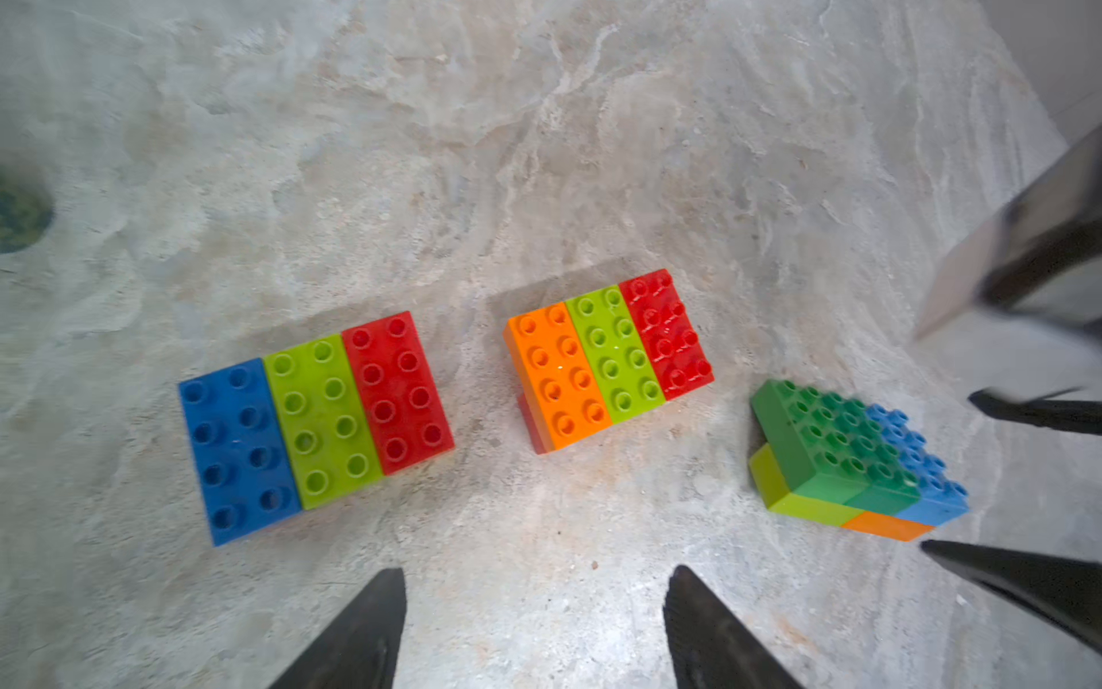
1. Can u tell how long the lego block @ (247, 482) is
close to 0.062 m
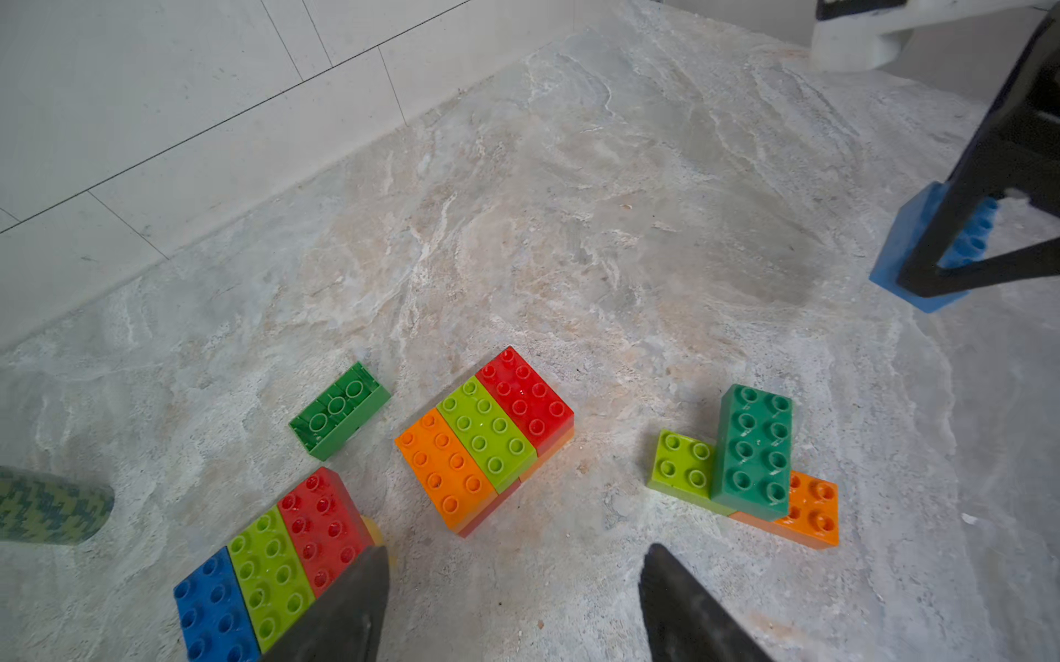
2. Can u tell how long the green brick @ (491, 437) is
close to 0.064 m
